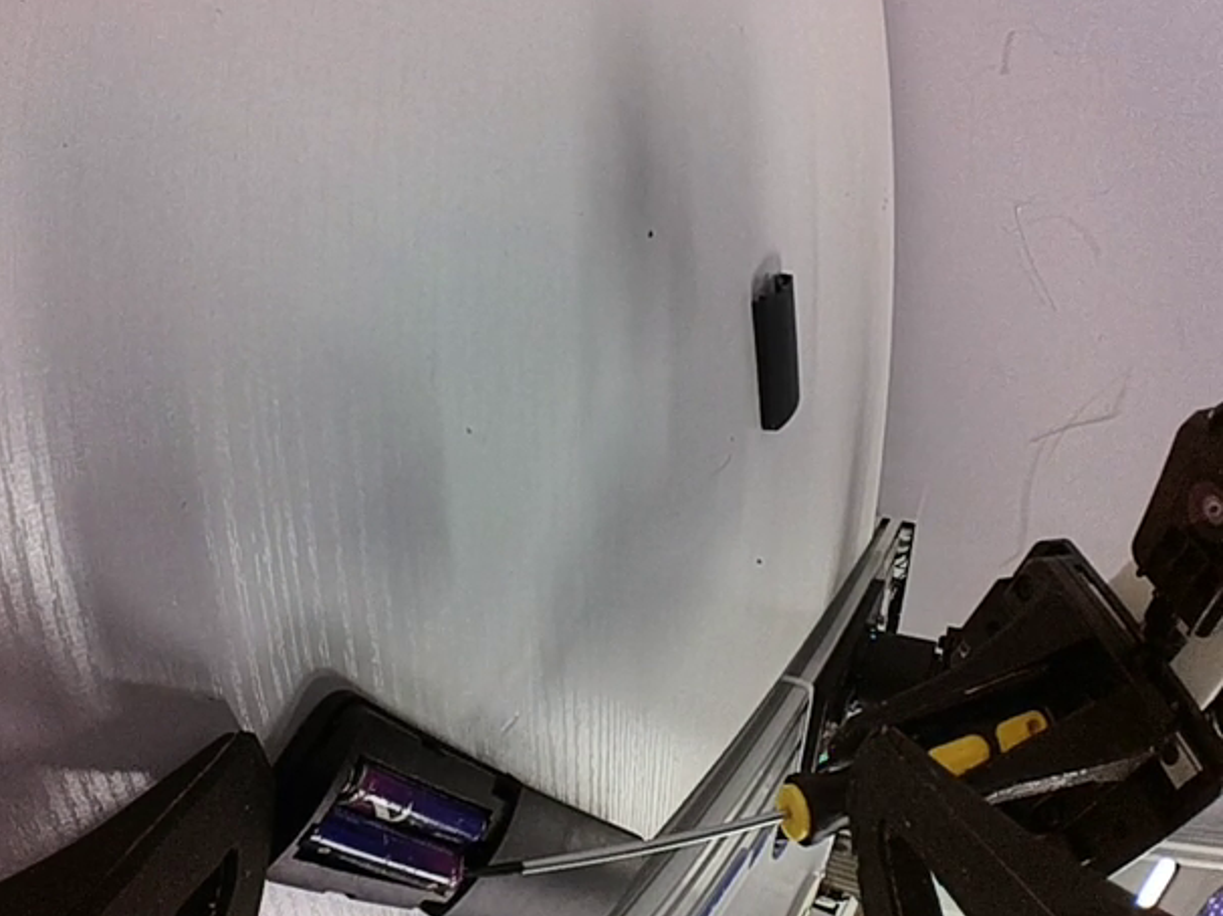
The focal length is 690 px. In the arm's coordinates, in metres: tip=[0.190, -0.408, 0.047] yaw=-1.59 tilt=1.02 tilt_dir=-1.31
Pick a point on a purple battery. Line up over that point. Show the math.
Purple battery: at (386, 795)
Where the gripper would land: (394, 712)
Error right in the image ≈ -0.008 m
Error up in the image ≈ -0.012 m
Image right, in the arm's axes = (cos(yaw), sin(yaw)) = (cos(-1.59), sin(-1.59)) = (-0.019, -1.000)
Image up, in the arm's axes = (-sin(yaw), cos(yaw)) = (1.000, -0.019)
Move = error right × image right + error up × image up = -0.008 × (-0.019, -1.000) + (-0.012) × (1.000, -0.019) = (-0.012, 0.008) m
New position = tip + move = (0.190, -0.408) + (-0.012, 0.008) = (0.178, -0.400) m
Length of the move = √((-0.012)² + 0.008²) = 0.014 m
Lined up to begin with (within 0.02 m)? 0.014 < 0.02, so yes
